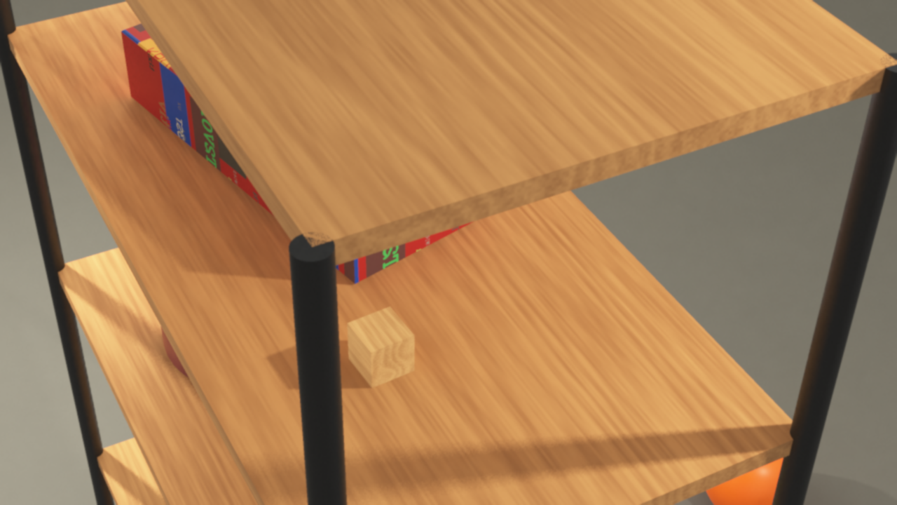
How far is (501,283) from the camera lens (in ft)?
2.01

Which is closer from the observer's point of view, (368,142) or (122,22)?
(368,142)

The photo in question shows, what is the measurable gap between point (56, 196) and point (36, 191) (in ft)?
2.23

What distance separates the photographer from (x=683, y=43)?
1.470ft

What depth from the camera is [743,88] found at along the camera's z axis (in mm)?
429

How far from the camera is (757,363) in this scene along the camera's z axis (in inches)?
51.64

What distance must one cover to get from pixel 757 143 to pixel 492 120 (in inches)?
47.87

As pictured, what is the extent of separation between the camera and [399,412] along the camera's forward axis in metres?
0.55

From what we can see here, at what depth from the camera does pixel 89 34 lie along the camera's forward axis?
765 mm

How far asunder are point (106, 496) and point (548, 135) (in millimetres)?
686

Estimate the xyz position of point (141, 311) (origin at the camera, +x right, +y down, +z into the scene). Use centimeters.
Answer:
(-18.2, 3.5, 84.5)

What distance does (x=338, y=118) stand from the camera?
414mm

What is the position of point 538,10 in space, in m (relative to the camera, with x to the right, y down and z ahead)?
(0.029, -0.078, 0.462)

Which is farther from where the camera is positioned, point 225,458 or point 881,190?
point 225,458

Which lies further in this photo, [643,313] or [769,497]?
[769,497]

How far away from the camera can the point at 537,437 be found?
545mm

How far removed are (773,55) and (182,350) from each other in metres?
0.27
